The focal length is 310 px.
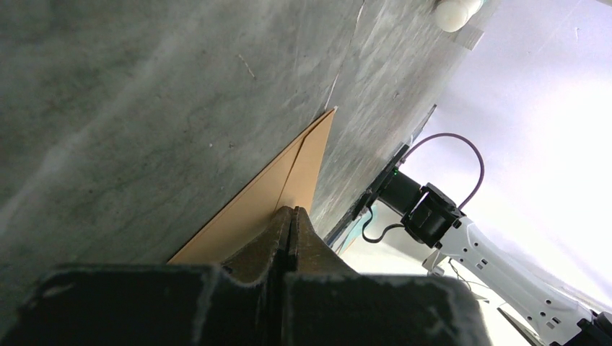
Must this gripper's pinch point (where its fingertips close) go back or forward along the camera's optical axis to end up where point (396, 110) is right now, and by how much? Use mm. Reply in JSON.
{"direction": "forward", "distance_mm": 119}

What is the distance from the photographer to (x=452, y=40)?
0.984 ft

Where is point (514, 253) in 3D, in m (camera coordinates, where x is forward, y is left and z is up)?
(0.816, -0.553, -0.208)

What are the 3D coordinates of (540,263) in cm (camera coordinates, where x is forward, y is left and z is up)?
(78.9, -60.2, -22.7)

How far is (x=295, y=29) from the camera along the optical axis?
0.232 feet

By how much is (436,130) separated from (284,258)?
2.540 ft

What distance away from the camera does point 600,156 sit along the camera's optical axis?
0.61 metres

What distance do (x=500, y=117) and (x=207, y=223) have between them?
2.482 feet

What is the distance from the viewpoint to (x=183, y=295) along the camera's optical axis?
0.03 m

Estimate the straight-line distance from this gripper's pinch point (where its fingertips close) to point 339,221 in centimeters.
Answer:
29.3

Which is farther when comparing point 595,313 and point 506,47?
point 506,47

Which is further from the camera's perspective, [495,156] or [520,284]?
[495,156]

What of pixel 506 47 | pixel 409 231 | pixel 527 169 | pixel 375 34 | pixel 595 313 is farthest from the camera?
pixel 527 169

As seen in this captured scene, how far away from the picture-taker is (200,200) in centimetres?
8.1

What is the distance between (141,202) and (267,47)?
4.1cm

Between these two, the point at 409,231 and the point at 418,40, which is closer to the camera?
the point at 418,40

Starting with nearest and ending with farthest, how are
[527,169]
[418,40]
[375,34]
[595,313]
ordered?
[375,34] → [418,40] → [595,313] → [527,169]

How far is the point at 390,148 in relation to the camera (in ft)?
1.43

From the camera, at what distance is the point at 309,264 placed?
0.08 meters

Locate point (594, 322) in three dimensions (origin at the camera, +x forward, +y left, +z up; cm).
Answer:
(39.1, -36.6, -18.7)

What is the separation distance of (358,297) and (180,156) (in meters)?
0.05

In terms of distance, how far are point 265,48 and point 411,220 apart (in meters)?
0.53

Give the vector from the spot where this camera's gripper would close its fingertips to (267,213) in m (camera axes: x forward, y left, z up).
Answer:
(-0.015, 0.010, 0.001)

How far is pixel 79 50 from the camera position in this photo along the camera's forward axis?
3.6 cm

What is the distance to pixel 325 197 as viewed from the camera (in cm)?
23.0

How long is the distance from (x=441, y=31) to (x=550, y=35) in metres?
0.51

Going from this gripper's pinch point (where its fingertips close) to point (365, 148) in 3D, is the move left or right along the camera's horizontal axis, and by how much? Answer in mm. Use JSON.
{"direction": "right", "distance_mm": 54}
